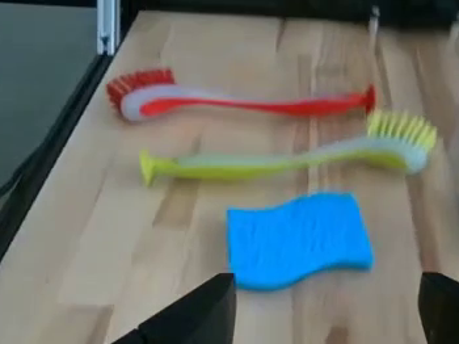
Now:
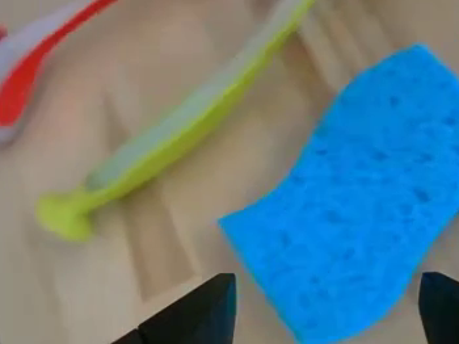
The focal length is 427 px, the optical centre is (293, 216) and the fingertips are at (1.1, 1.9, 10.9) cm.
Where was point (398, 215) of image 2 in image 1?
[309, 249]
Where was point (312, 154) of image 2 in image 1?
[286, 208]
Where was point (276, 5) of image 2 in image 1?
[304, 153]
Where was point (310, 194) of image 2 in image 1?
[275, 221]
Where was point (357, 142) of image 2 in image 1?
[308, 214]
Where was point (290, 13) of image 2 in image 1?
[309, 159]
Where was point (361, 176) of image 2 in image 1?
[301, 226]
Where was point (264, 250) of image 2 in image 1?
[241, 230]
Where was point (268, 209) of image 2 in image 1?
[253, 216]
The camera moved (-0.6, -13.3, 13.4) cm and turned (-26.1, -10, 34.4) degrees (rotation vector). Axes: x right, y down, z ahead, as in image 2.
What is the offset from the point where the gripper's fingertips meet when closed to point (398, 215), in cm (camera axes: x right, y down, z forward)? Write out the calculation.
In image 1: (309, 249)
Lens distortion: small
Without the rotation = (309, 249) rotated by (26.1, 10, -34.4) degrees = (342, 16)
Shift in y = 16 - 215 = -199 px
Pixels from centre = 16 - 216 = -200 px
Depth = (focal length * move down - pixels from centre * move ahead) / shift = (427 * (-13.3) - (-200) * 13.4) / (-199) = (-5679.1 - (-2680)) / (-199) = -2999.1 / (-199) = 15.1 cm
Right of the camera = (x - centre x) * depth / focal length = (398 - 293) * 15.1 / 427 = 3.7 cm
Down from the camera = (y - centre y) * depth / focal length = (215 - 216) * 15.1 / 427 = 0.0 cm
Offset = (right, down, depth) - fingertips = (3.7, 0.0, 15.1) - (1.1, 1.9, 10.9) = (2.6, -1.9, 4.2) cm
Would the fingertips close on that exact spot? no
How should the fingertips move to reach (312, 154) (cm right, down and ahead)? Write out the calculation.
In image 1: (286, 208)
Lens distortion: small
Without the rotation = (286, 208) rotated by (26.1, 10, -34.4) degrees = (295, -9)
Shift in y = -9 - 154 = -163 px
Pixels from centre = -9 - 216 = -225 px
Depth = (focal length * move down - pixels from centre * move ahead) / shift = (427 * (-13.3) - (-225) * 13.4) / (-163) = (-5679.1 - (-3015)) / (-163) = -2664.1 / (-163) = 16.3 cm
Right of the camera = (x - centre x) * depth / focal length = (312 - 293) * 16.3 / 427 = 0.7 cm
Down from the camera = (y - centre y) * depth / focal length = (154 - 216) * 16.3 / 427 = -2.4 cm
Offset = (right, down, depth) - fingertips = (0.7, -2.4, 16.3) - (1.1, 1.9, 10.9) = (-0.4, -4.3, 5.4) cm
Would the fingertips close on that exact spot? no
